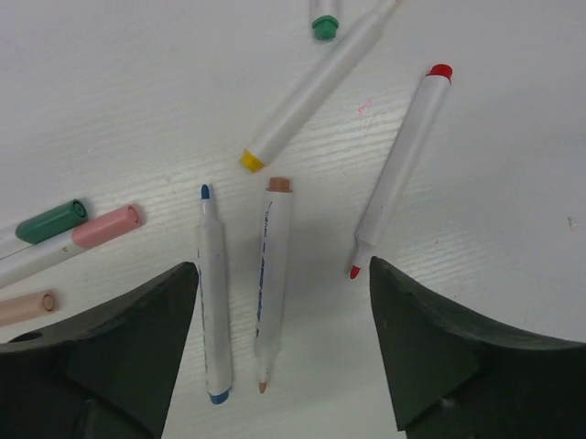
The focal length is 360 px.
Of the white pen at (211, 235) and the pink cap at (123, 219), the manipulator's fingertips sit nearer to the white pen.
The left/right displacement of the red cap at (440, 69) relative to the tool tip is 8 cm to the right.
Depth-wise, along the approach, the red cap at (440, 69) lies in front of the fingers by 9 cm.
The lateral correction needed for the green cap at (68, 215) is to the left.
